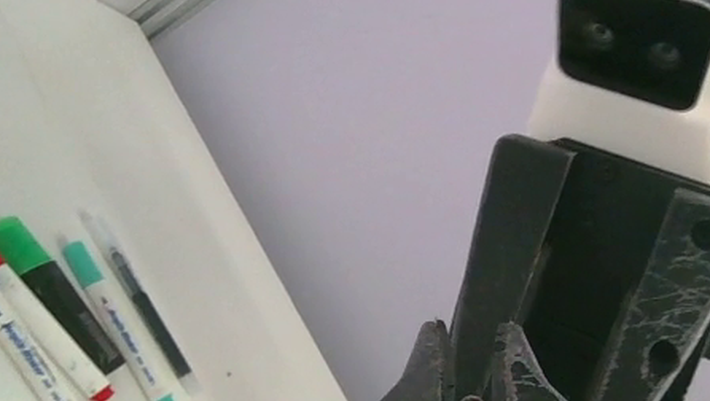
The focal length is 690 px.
Query: Please tell me whether the spot at column 527, row 147 or the spot at column 212, row 191 is farther from the camera.
Result: the spot at column 212, row 191
Query: which is deeper the spot at column 613, row 78 or the spot at column 171, row 34
Result: the spot at column 171, row 34
Query: Give me the range from the camera to the spot at column 363, row 344. [mm]
Result: 742 millimetres
Query: What's the camera depth reading for the spot at column 422, row 42? [mm]
Result: 762 millimetres
Query: Checking: how far is the spot at column 339, row 258 from my camera right now? [mm]
Result: 763 millimetres
